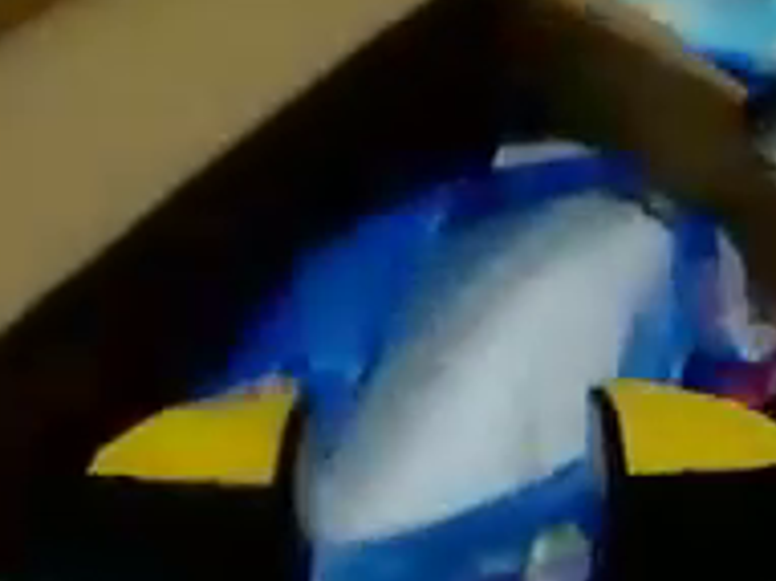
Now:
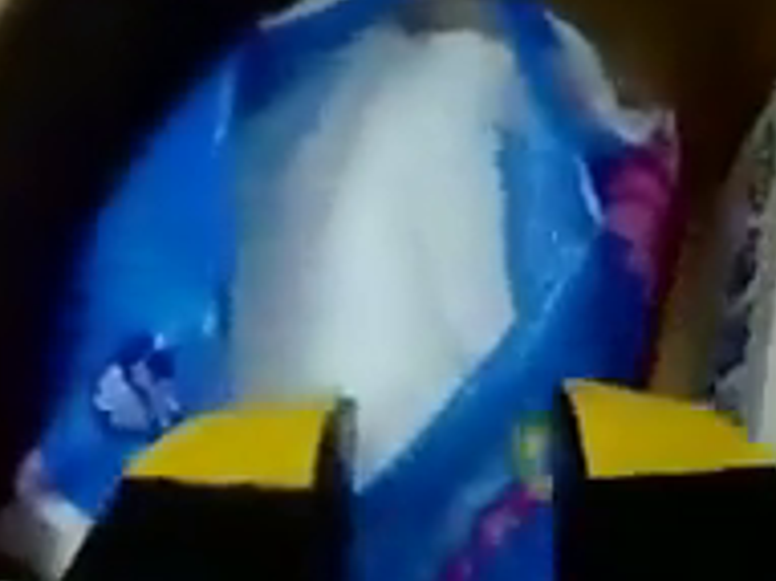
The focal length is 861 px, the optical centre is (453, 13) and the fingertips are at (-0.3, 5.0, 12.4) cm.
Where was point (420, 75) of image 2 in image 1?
[599, 245]
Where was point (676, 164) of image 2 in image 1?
out of view
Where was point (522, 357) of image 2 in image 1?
[570, 488]
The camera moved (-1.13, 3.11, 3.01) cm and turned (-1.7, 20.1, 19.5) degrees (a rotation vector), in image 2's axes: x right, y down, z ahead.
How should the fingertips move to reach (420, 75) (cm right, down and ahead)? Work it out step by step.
Same point in image 1: (599, 245)
Lens distortion: small
Corrected for the turn = (599, 245) rotated by (1.7, -20.1, -19.5) degrees = (364, 205)
Parallax in y = 205 - 75 = 130 px
Pixels from centre = 205 - 13 = 192 px
Depth = (focal length · move down - pixels from centre · move ahead) / parallax = (861 · 3.11 - 192 · 3.01) / 130 = (2677.71 - 577.92) / 130 = 2099.79 / 130 = 16.2 cm
Right of the camera = (x - centre x) · depth / focal length = (420 - 453) · 16.2 / 861 = -0.6 cm
Down from the camera = (y - centre y) · depth / focal length = (75 - 13) · 16.2 / 861 = 1.2 cm
From the fingertips = (right, down, depth) - fingertips = (-0.6, 1.2, 16.2) - (-0.3, 5.0, 12.4) = (-0.3, -3.8, 3.8) cm
Between the fingers? no
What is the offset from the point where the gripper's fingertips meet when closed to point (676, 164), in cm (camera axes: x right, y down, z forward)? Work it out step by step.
Same point in image 1: out of view, so can't triangulate
Estimated depth ≈ 16.8 cm
Right of the camera ≈ 4.5 cm
Down from the camera ≈ 3.0 cm
From the fingertips = (right, down, depth) - fingertips = (4.5, 3.0, 16.8) - (-0.3, 5.0, 12.4) = (4.8, -2.0, 4.4) cm
Between the fingers? no
